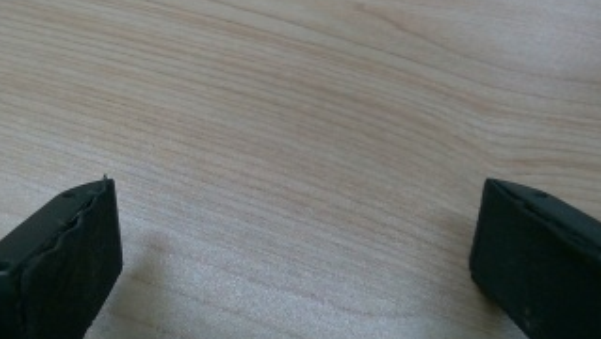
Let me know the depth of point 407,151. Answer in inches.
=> About 5in.
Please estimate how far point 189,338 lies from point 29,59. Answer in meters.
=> About 0.11m.
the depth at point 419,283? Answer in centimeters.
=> About 10cm.
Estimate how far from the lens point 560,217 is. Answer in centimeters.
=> About 7cm.
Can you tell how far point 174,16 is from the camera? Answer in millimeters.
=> About 141mm.
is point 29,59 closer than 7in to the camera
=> Yes.
